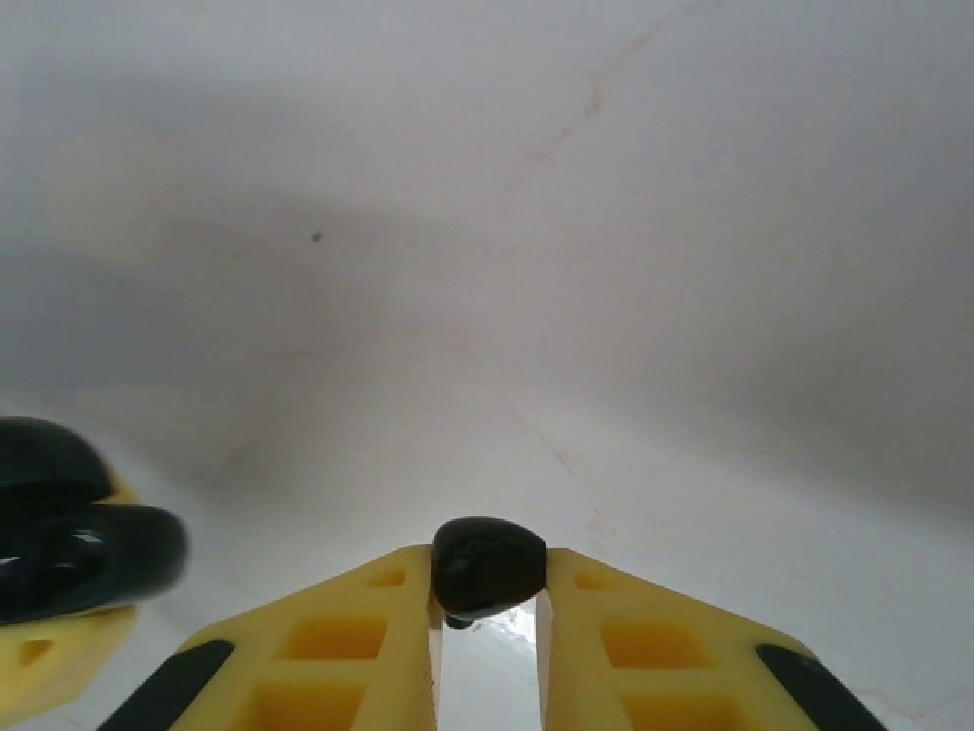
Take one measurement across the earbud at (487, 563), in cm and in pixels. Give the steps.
Real size: about 1.3 cm
Opposite edges: (469, 518), (507, 609)
Apparent size = sqrt((507 - 469)^2 + (609 - 518)^2) = 99 px
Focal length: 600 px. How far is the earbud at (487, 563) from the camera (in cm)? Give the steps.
Distance = focal length * real size / apparent size = 600 * 1.3 / 99 = 7.9 cm
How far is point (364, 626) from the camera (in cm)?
7.0
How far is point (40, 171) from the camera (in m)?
0.298
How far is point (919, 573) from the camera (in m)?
0.128
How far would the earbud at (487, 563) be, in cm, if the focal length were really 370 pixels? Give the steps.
Distance = focal length * real size / apparent size = 370 * 1.3 / 99 = 4.9 cm
